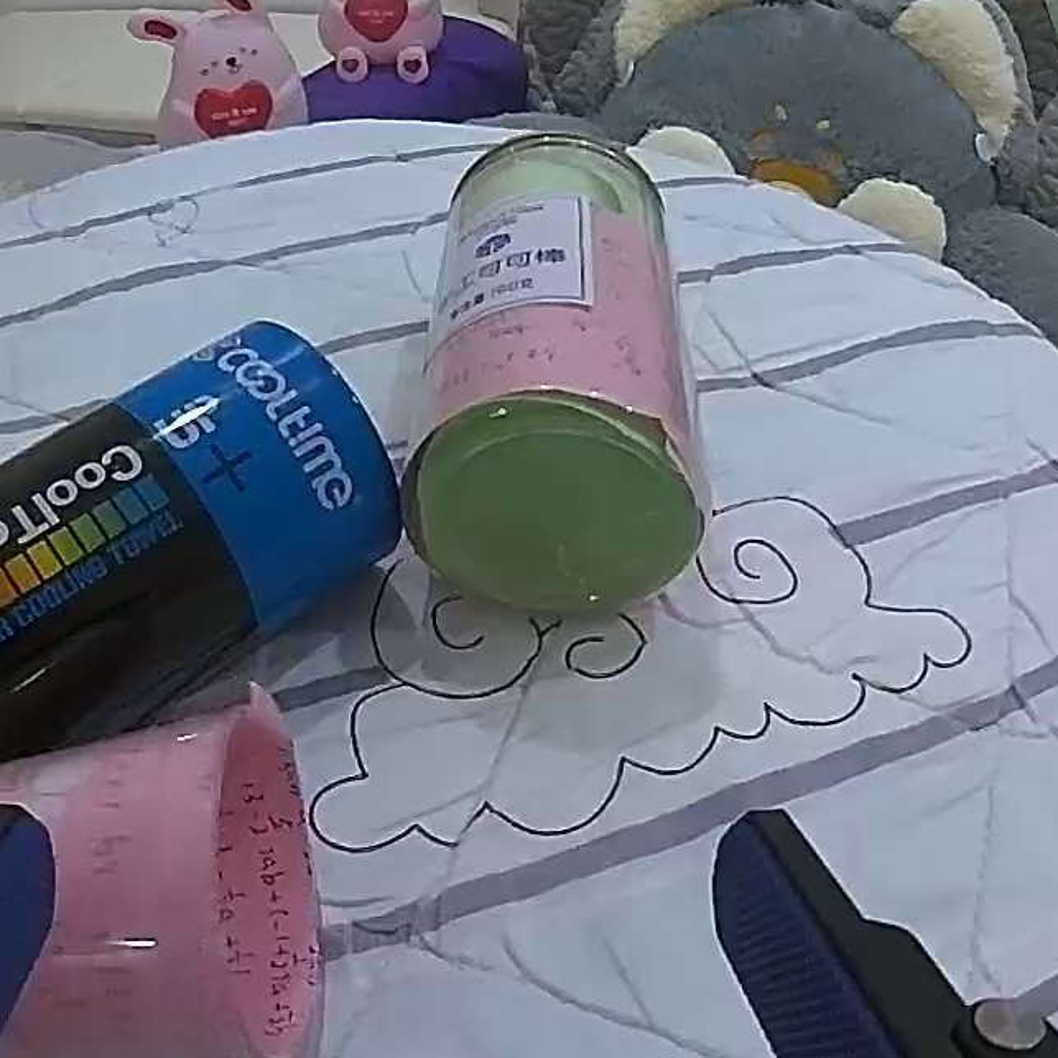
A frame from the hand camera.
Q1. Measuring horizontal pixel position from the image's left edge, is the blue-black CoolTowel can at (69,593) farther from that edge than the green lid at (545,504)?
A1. no

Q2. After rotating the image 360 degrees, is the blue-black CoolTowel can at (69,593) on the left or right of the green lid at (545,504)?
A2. left

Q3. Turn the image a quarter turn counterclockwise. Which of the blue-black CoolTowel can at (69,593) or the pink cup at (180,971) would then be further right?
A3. the pink cup

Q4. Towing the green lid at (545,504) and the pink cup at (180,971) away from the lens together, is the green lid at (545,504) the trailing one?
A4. no

